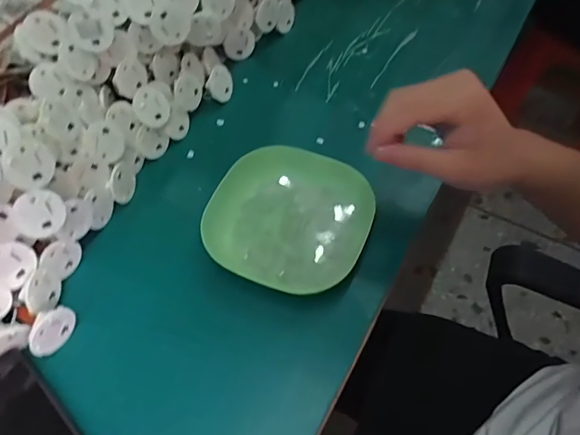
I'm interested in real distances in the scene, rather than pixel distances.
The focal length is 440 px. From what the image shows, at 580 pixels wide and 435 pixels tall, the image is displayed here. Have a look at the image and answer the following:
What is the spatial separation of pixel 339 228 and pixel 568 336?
0.982m

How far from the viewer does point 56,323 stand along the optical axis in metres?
0.347

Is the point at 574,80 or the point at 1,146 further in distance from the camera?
the point at 574,80

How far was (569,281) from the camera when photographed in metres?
0.564

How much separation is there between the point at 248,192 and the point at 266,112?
0.124m

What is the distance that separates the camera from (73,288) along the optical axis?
1.281ft

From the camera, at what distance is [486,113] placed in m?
0.314

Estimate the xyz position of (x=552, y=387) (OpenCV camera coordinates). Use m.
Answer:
(0.280, 0.181, 0.474)

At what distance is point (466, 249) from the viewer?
125.1cm

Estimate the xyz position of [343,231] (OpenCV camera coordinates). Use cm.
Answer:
(4.9, 1.3, 41.0)

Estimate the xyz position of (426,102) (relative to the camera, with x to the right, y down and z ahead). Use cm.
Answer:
(9.9, -8.4, 32.3)

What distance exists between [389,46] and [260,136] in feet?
0.698

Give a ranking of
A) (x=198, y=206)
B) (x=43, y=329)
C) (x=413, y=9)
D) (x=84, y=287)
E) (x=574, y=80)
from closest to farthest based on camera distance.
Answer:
(x=43, y=329)
(x=84, y=287)
(x=198, y=206)
(x=413, y=9)
(x=574, y=80)

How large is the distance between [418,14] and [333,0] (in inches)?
5.14

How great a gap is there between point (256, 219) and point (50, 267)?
0.180 metres

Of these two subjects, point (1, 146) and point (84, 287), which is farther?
point (84, 287)

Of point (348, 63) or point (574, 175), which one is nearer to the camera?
point (574, 175)

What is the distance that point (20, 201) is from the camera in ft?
1.139

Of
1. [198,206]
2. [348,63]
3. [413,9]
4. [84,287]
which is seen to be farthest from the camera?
[413,9]

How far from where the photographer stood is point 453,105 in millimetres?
319

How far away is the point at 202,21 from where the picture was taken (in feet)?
1.482

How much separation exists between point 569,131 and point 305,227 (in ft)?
4.585

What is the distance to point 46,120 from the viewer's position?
0.364m
